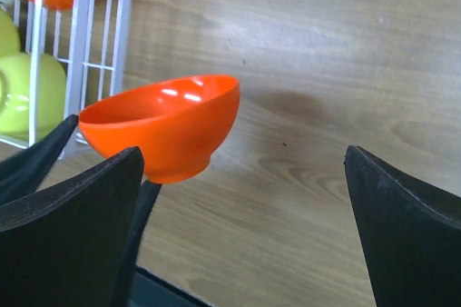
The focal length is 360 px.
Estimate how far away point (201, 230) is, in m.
0.410
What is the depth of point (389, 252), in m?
0.100
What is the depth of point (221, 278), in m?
0.403
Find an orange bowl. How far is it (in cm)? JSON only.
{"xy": [178, 120], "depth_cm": 20.1}
